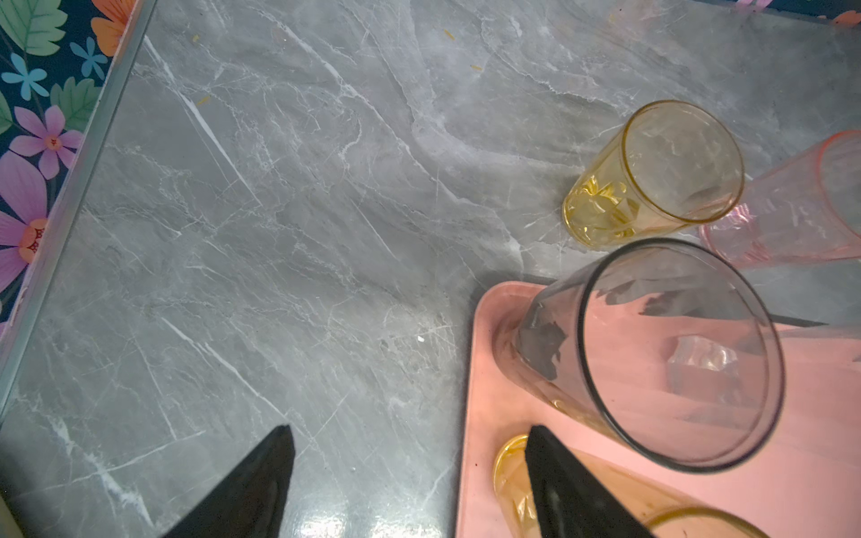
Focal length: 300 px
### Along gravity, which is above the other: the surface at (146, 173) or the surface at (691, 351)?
The surface at (691, 351)

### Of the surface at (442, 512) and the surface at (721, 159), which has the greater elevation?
The surface at (721, 159)

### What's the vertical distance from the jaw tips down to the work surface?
15.3 centimeters

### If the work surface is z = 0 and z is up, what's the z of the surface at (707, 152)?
8.3 centimeters

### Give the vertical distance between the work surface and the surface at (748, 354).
13.8 centimeters

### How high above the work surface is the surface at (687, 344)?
11.4 centimeters

